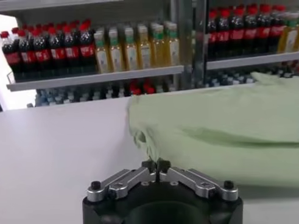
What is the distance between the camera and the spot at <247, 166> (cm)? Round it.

Relative to the camera, the spot at <247, 166> sits at a depth of 27 cm.

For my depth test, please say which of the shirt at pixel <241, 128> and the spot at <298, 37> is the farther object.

Of the shirt at pixel <241, 128> and the spot at <298, 37>, the one with the larger depth is the spot at <298, 37>.

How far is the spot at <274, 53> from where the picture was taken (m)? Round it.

From the lens, the spot at <274, 53> is about 1.10 m away.

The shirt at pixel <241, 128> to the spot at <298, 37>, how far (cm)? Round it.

The actual distance between the shirt at pixel <241, 128> and the spot at <298, 37> is close to 104 cm.

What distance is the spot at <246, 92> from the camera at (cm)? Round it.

Measured from the camera, the spot at <246, 92> is 49 cm away.

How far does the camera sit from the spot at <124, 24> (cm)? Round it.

Relative to the camera, the spot at <124, 24> sits at a depth of 114 cm.

